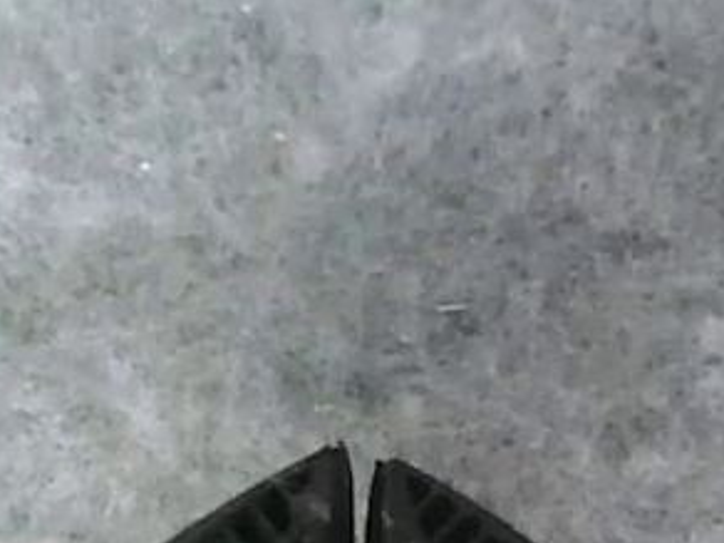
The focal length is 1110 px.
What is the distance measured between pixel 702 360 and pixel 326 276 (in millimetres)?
45

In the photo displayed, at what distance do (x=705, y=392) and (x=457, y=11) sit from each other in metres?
0.052

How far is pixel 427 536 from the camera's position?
0.114 meters

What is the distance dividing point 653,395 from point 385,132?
44mm

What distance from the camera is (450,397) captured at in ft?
0.424

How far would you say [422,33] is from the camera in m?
0.121

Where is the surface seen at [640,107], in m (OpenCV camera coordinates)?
(0.031, -0.018, 0.122)

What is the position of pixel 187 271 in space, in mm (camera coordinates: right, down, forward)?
(-20, 0, 127)

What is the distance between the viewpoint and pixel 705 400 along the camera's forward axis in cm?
12.9

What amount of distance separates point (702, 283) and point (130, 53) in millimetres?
68

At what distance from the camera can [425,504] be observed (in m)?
0.117

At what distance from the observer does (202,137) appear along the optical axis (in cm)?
12.5

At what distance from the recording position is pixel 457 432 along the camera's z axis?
13.0 centimetres

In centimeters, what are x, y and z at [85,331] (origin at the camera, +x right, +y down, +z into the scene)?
(-3.1, 0.7, 12.9)

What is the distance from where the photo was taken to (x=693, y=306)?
0.126 metres

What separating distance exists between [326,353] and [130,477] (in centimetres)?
2.7

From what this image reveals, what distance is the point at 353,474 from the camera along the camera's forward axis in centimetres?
12.9

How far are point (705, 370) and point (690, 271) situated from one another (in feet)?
0.040
